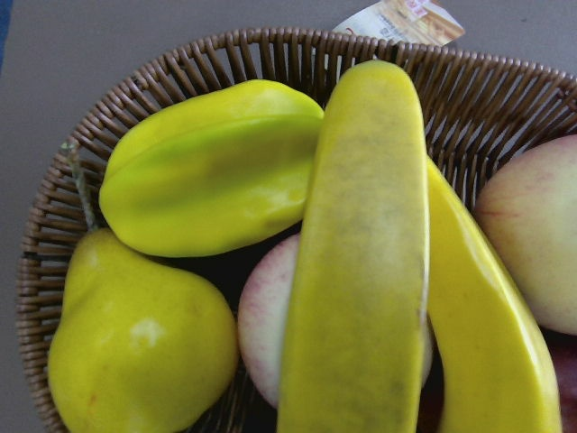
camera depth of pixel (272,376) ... 13.1 centimetres.
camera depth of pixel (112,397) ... 14.0 centimetres.
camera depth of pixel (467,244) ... 13.1 centimetres.
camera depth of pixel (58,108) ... 23.4 centimetres.
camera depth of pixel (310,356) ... 9.5 centimetres.
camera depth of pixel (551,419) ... 11.9 centimetres.
